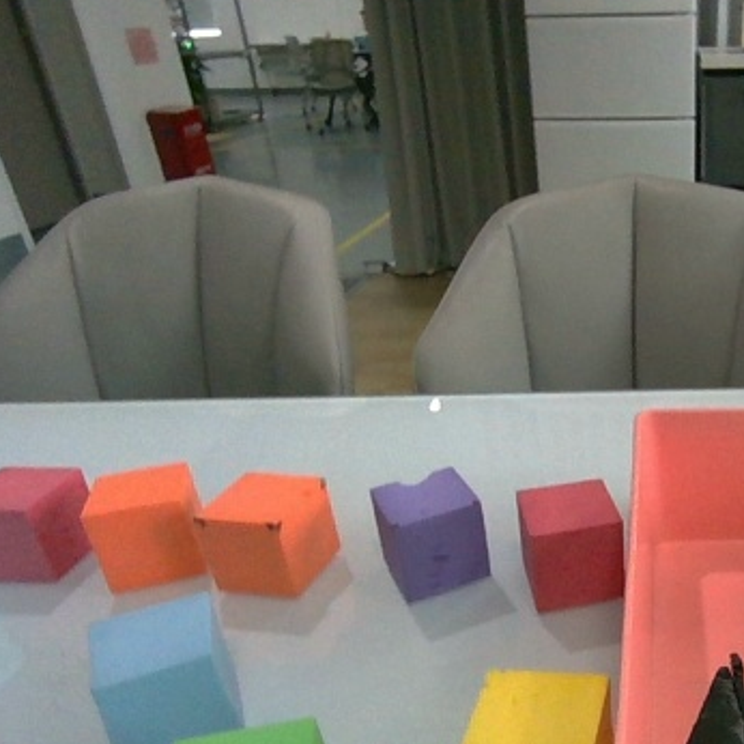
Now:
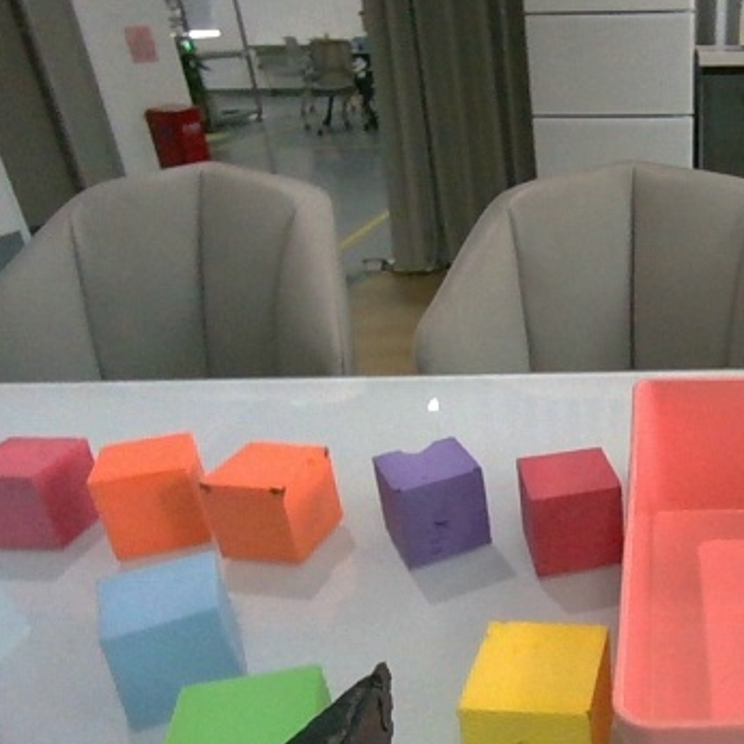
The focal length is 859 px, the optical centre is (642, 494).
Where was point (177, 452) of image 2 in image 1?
[172, 483]
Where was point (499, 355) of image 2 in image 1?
[500, 373]
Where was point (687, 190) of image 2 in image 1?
[688, 204]
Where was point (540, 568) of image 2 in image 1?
[541, 604]
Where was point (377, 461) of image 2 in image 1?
[375, 493]
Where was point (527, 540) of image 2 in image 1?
[528, 575]
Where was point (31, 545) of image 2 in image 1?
[24, 577]
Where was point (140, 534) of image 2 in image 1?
[135, 567]
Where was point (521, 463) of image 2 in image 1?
[521, 496]
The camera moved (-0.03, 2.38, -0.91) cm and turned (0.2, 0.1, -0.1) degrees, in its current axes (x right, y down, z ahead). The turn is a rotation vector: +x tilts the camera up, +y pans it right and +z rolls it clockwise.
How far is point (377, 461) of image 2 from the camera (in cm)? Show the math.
Match in image 1: (375, 493)
Lens distortion: small
With the camera's turn undone = (375, 493) rotated by (-0.2, -0.1, 0.1) degrees = (373, 496)
Shift in y = 496 - 461 = 35 px
Pixels from centre = 496 - 494 = 2 px
Depth = (focal length * move down - pixels from centre * move ahead) / shift = (859 * 2.38 - 2 * (-0.91)) / 35 = (2044.42 - (-1.82)) / 35 = 2046.24 / 35 = 58.5 cm
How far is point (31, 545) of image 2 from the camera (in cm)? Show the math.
Match in image 1: (24, 577)
Lens distortion: too large to triangulate
Depth: about 60.1 cm
